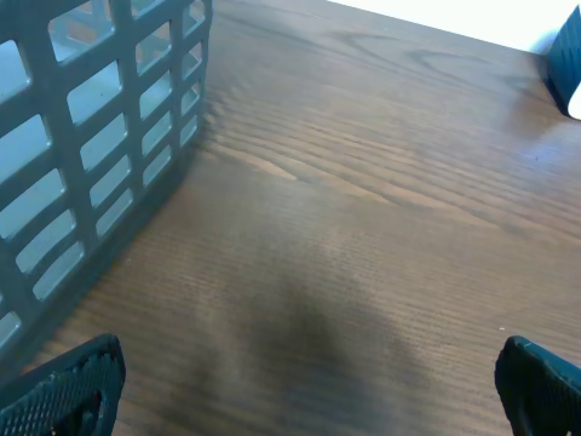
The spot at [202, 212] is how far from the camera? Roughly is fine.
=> 26 centimeters
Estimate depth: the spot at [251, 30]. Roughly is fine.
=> 43 centimeters
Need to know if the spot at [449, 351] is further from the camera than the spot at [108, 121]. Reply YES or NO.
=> YES
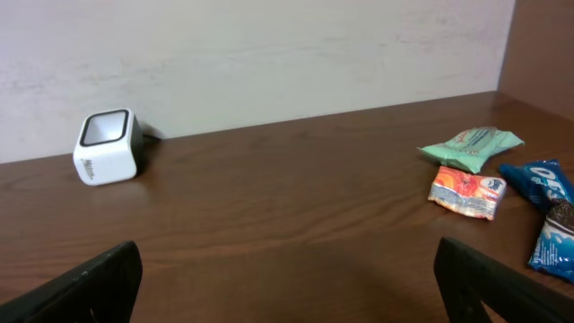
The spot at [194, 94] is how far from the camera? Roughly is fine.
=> 57 centimeters
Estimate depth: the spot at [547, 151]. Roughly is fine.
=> 43 centimeters
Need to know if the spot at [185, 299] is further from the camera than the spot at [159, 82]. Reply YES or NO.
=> NO
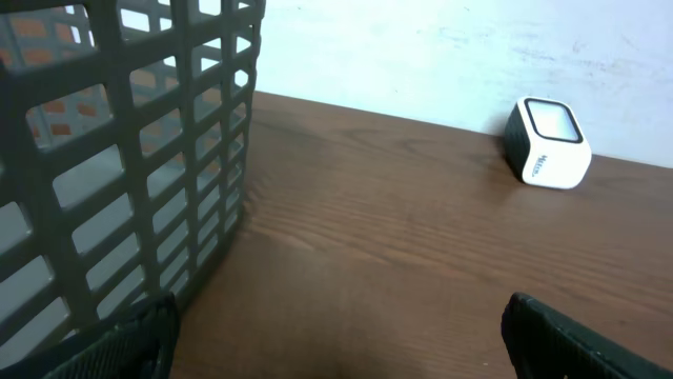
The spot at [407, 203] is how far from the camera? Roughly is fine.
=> 41 centimeters
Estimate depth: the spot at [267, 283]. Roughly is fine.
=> 29 centimeters
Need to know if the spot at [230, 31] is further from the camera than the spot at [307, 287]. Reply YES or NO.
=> NO
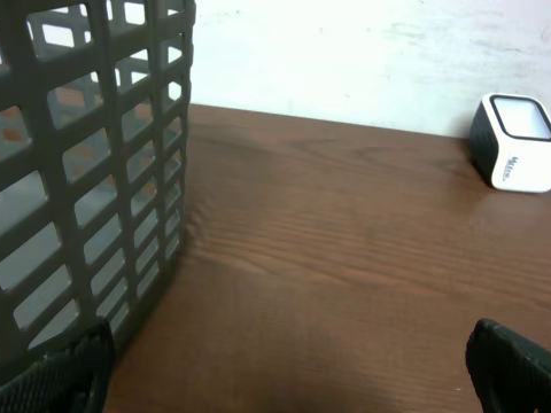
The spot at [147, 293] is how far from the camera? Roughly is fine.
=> 26 centimeters
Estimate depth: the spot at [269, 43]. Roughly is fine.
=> 55 centimeters
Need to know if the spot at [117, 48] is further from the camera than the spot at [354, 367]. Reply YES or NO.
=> NO
